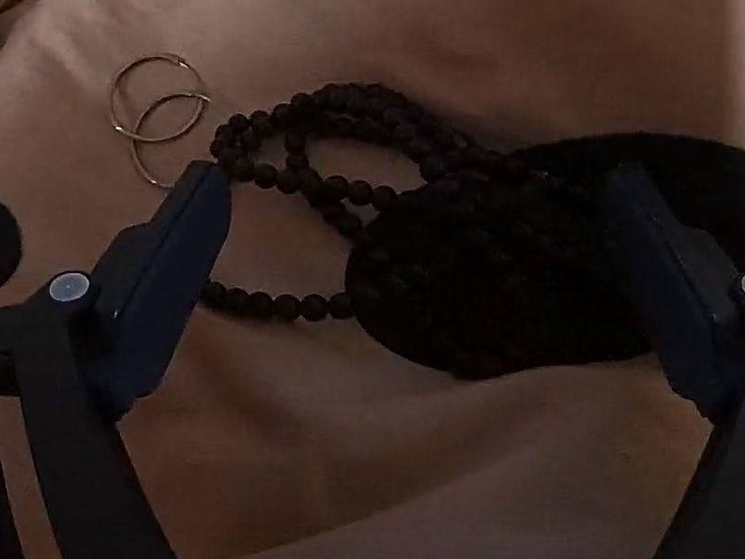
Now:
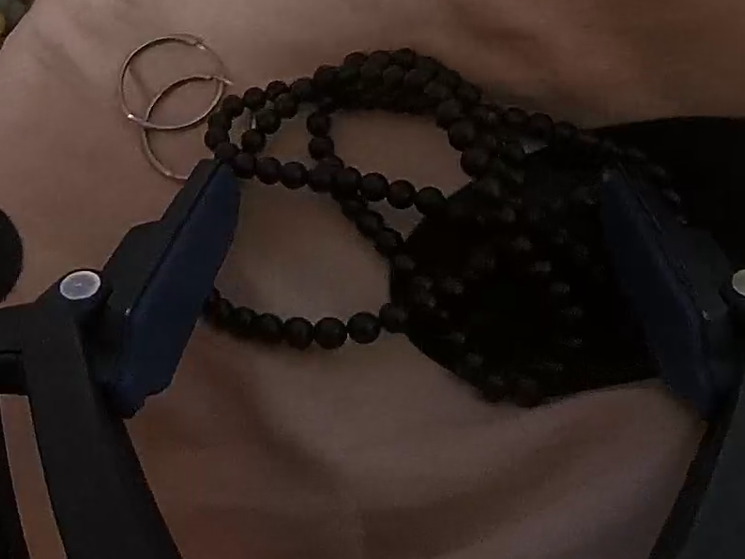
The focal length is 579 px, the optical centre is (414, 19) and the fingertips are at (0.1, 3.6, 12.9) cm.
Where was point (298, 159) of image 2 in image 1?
[272, 163]
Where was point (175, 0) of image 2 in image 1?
[162, 22]
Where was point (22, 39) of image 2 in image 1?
[17, 48]
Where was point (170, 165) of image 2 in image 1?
[156, 174]
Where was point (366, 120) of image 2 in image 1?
[337, 143]
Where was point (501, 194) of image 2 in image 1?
[460, 191]
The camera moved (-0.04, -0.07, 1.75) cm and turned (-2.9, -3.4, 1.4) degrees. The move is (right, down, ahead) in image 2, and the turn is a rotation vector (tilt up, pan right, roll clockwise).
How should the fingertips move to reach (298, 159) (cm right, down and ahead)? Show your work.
Match in image 1: (272, 163)
Lens distortion: too large to triangulate
Estimated depth ~ 12.8 cm
Right of the camera ~ -2.7 cm
Down from the camera ~ 3.2 cm
Offset = (right, down, depth) - fingertips = (-2.7, 3.2, 12.8) - (0.1, 3.6, 12.9) = (-2.8, -0.4, -0.1) cm
Is that point where the fingertips would close? maybe
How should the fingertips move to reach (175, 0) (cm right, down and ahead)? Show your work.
Match in image 1: (162, 22)
Lens distortion: too large to triangulate
Estimated depth ~ 15.3 cm
Right of the camera ~ -6.7 cm
Down from the camera ~ -0.5 cm
Offset = (right, down, depth) - fingertips = (-6.7, -0.5, 15.3) - (0.1, 3.6, 12.9) = (-6.8, -4.1, 2.4) cm
Is that point where the fingertips would close? no
